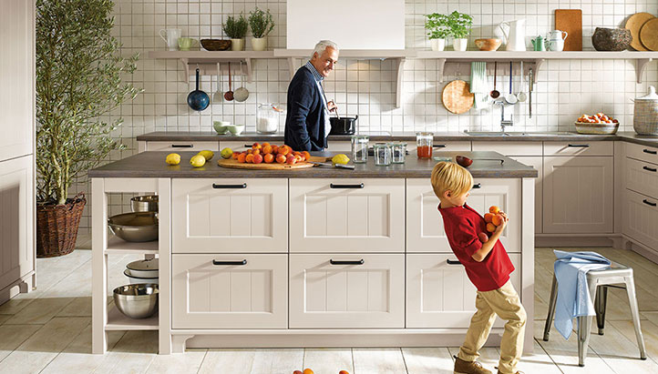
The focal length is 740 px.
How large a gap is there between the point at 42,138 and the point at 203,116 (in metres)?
1.32

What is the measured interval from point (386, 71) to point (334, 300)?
10.6ft

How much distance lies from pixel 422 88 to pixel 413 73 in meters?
0.15

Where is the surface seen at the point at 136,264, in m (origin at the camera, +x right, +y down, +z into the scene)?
(-0.99, 0.40, 3.78)

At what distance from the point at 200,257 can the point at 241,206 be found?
291mm

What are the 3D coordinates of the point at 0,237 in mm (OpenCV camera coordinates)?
(-1770, 275, 3961)

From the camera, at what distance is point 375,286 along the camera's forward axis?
329cm

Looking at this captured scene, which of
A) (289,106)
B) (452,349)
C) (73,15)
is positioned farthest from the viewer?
(73,15)

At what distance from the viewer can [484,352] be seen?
331cm

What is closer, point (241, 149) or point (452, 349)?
point (452, 349)

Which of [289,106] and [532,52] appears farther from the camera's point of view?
[532,52]

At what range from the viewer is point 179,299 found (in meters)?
3.27

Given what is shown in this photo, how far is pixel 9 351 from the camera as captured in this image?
10.9 feet

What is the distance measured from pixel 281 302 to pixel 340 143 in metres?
2.51

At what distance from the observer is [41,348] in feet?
11.1

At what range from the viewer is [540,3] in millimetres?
6082

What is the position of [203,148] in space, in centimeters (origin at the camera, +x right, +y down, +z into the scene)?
(-97, -30, 568)

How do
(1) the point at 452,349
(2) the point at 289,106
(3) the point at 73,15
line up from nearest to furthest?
(1) the point at 452,349 < (2) the point at 289,106 < (3) the point at 73,15

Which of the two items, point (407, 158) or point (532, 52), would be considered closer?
point (407, 158)

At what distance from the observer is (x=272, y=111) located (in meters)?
5.85

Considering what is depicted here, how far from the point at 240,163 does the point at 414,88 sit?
10.1ft

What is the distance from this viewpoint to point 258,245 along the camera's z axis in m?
3.25

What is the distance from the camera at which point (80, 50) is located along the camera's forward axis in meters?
5.50
